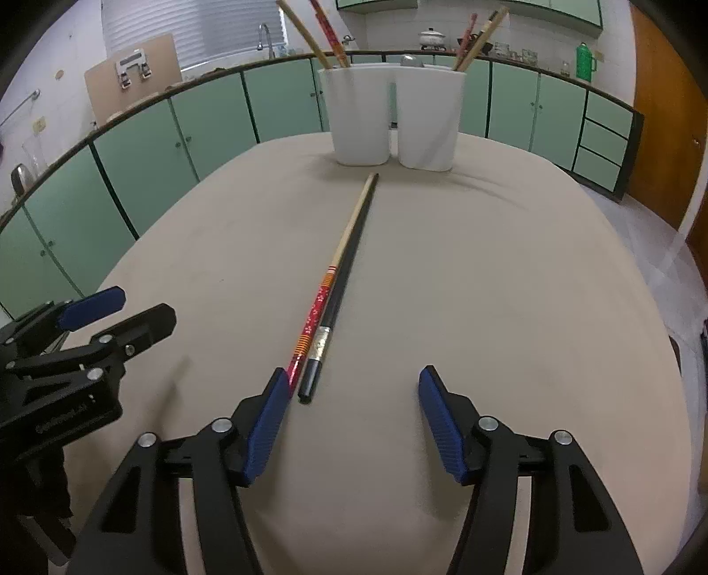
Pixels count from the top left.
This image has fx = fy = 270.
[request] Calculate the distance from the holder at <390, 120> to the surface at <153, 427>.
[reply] 12.9 in
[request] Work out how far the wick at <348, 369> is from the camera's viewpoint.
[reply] can't see any wick
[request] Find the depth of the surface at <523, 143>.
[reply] 57.7 in
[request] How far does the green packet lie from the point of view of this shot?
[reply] not found
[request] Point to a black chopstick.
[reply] <343, 277>
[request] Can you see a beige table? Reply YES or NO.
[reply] YES
